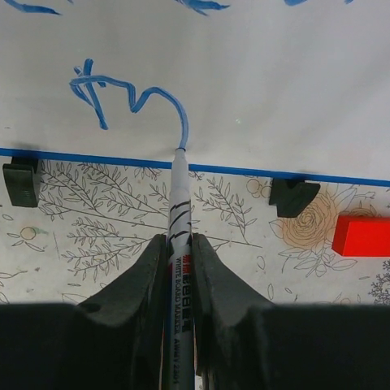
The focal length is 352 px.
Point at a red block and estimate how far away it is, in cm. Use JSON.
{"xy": [371, 234], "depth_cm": 23.7}
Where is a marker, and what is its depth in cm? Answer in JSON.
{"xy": [178, 204], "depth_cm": 15.1}
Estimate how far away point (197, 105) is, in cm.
15.1
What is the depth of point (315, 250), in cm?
24.7
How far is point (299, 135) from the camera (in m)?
0.170
